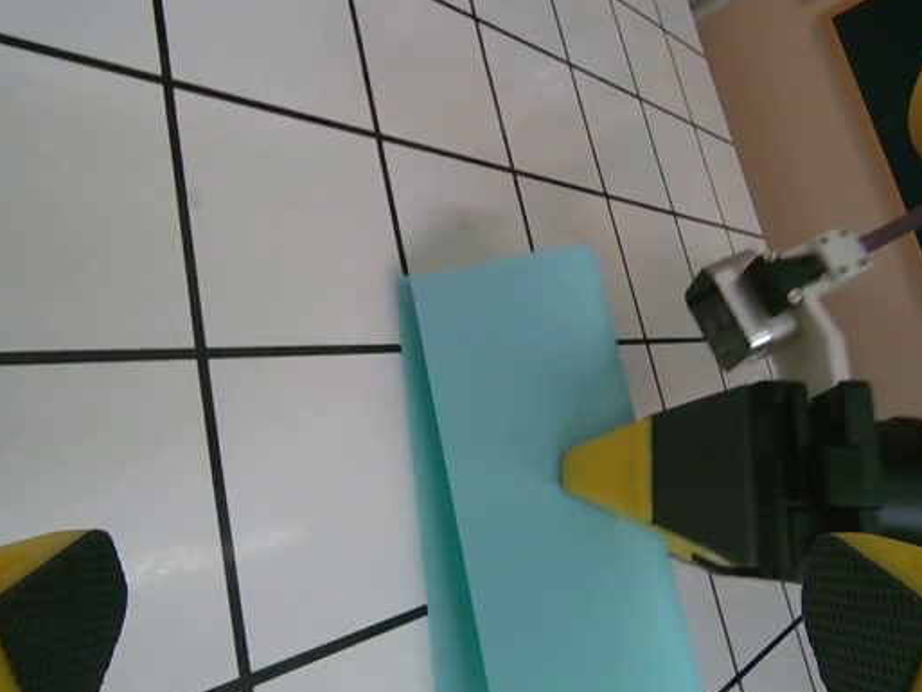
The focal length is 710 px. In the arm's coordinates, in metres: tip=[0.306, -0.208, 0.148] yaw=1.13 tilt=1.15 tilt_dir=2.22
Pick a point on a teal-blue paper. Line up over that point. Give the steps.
Teal-blue paper: pixel (554, 603)
Spot straight below the gripper: (68, 616)
Gap right in the image ≈ 0.161 m
Gap up in the image ≈ 0.012 m
Image right, in the arm's axes = (cos(yaw), sin(yaw)) = (cos(1.13), sin(1.13)) = (0.427, 0.904)
Image up, in the arm's axes = (-sin(yaw), cos(yaw)) = (-0.904, 0.427)
Move = gap right × image right + gap up × image up = 0.161 × (0.427, 0.904) + 0.012 × (-0.904, 0.427) = (0.058, 0.151) m
Goal = tip + move = (0.306, -0.208) + (0.058, 0.151) = (0.364, -0.057) m
Length of the move = √(0.058² + 0.151²) = 0.162 m
Lined up before moving (within 0.02 m)? 0.162 ≥ 0.02, so no
